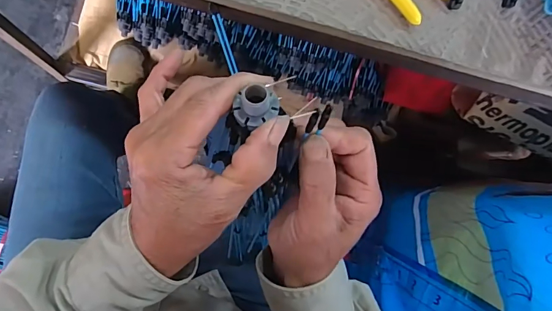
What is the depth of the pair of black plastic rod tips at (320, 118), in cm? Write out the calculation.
Edges: (331, 104), (306, 136)
True size ~ 2.2 cm
Apparent size = sqrt((331 - 306)**2 + (136 - 104)**2) = 41 px
Focal length ~ 400 px
Depth = focal length * true size / apparent size = 400 * 2.2 / 41 = 21.5 cm
